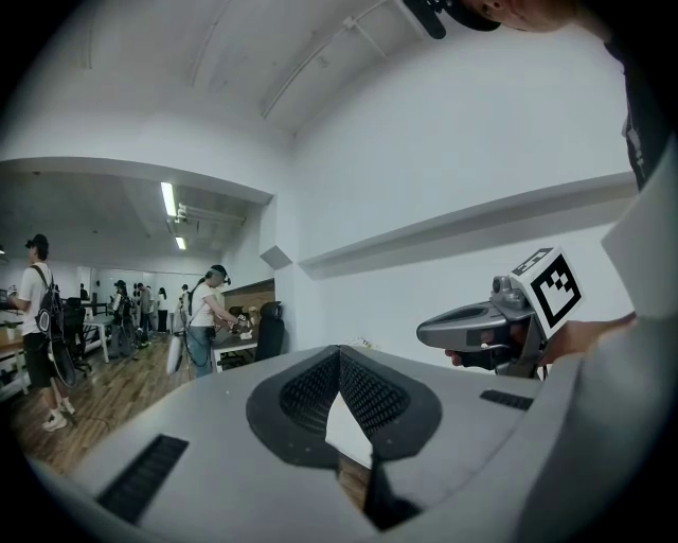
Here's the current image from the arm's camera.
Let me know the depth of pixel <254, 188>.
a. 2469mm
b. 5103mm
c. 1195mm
c
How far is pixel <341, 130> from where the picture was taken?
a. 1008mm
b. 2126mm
a
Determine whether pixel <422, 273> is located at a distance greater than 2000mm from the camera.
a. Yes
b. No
b
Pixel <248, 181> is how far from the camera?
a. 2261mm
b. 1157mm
b
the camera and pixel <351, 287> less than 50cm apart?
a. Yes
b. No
b
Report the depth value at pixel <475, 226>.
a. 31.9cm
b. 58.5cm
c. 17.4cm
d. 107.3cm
b
